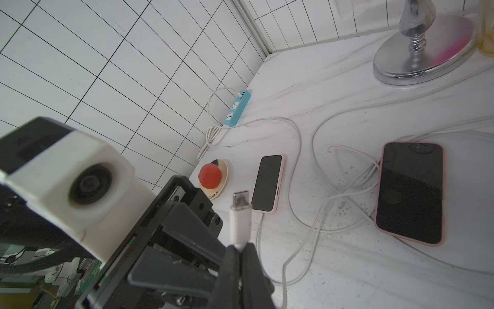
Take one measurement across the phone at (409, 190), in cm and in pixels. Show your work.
Physical size ~ 15.1 cm
Opposite edges: (408, 239), (411, 142)
Size in pixels = sqrt((411 - 408)**2 + (239 - 142)**2) = 97 px
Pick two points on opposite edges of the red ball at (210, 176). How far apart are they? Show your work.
Physical size ~ 7.4 cm
Opposite edges: (200, 171), (220, 181)
Size in pixels = sqrt((220 - 200)**2 + (181 - 171)**2) = 22 px
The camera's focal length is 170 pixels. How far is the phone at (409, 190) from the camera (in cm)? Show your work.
Depth = focal length * physical size / size in pixels = 170 * 15.1 / 97 = 26.5 cm
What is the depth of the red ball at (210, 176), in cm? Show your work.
Depth = focal length * physical size / size in pixels = 170 * 7.4 / 22 = 57.2 cm
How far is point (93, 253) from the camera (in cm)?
11.3
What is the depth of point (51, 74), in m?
0.482
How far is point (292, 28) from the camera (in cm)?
64.4
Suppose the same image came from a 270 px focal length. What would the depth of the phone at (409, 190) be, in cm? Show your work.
Depth = focal length * physical size / size in pixels = 270 * 15.1 / 97 = 42.0 cm
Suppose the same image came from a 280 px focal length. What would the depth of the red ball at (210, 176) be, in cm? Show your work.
Depth = focal length * physical size / size in pixels = 280 * 7.4 / 22 = 94.2 cm
